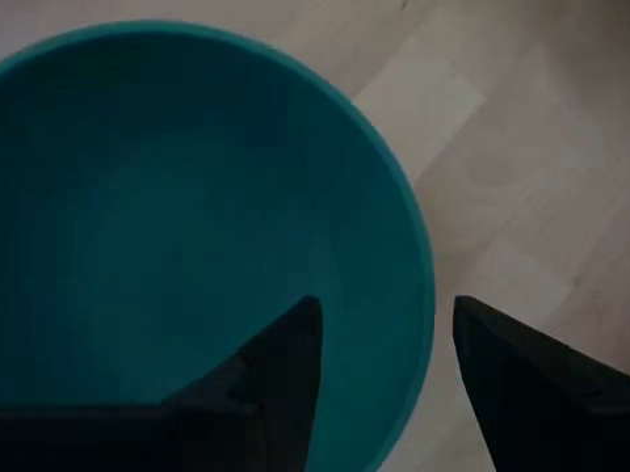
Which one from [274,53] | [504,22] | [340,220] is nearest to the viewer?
[274,53]

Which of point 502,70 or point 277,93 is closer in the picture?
point 277,93

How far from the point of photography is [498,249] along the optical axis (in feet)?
0.599

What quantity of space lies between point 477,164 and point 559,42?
6.4 centimetres

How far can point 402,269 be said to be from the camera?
129 millimetres

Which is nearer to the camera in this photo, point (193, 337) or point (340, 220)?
point (340, 220)

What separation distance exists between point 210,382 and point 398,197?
77mm

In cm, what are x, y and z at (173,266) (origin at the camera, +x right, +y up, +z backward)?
(-5.7, -1.3, -17.8)

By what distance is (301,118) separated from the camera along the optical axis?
134 mm

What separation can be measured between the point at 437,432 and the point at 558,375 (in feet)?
0.480

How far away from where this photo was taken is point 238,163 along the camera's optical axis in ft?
0.547

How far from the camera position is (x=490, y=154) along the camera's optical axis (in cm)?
18.1

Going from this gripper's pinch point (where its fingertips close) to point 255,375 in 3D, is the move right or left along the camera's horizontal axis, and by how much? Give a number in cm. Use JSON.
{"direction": "left", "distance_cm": 2.9}

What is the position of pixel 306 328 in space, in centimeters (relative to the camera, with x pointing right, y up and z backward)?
(-0.2, -1.8, -8.4)

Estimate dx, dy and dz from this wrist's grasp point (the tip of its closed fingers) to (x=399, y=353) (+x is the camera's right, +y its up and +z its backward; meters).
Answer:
(0.006, -0.016, -0.020)

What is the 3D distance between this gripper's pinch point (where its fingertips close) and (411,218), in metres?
0.029

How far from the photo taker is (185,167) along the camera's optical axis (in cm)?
16.9

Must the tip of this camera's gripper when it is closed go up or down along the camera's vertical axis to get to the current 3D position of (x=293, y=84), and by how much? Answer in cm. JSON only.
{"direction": "up", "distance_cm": 6.3}

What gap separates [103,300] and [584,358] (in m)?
0.166

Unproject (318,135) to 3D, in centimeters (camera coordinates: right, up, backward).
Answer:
(0.1, 3.2, -13.6)

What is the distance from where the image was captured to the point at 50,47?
0.118 metres

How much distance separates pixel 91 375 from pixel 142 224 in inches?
2.38

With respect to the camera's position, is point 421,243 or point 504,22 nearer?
point 421,243

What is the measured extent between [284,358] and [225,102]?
0.328 feet

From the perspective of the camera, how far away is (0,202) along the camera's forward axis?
0.143 meters

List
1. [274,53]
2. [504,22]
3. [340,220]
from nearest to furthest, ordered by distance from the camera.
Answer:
1. [274,53]
2. [340,220]
3. [504,22]

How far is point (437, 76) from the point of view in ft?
0.591
